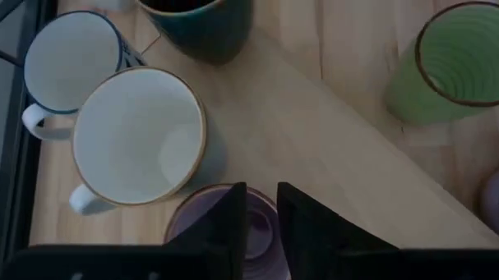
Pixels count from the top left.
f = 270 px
Tell me the sideways distance I'd have to cover to line up with the teal mug at pixel column 205, row 25. Answer in a sentence. -> Centering the tool tip on the teal mug at pixel column 205, row 25 calls for a sideways translation of 4cm to the left.
Verify: TCP axis passes within 4cm of the purple mug at pixel column 266, row 279. (yes/no) -> no
From the camera's perspective on the wrist, up or down to point at the teal mug at pixel column 205, row 25? Answer in a sentence. -> In the gripper's camera frame, the direction toward the teal mug at pixel column 205, row 25 is up.
Distance the end effector must still advance to draw even with the purple mug at pixel column 266, row 279? Answer in a sentence. -> To be level with the purple mug at pixel column 266, row 279, the gripper must still advance 4cm.
camera to the teal mug at pixel column 205, row 25 distance pls
Answer in a sentence. -> The camera sees the teal mug at pixel column 205, row 25 at a depth of 21cm.
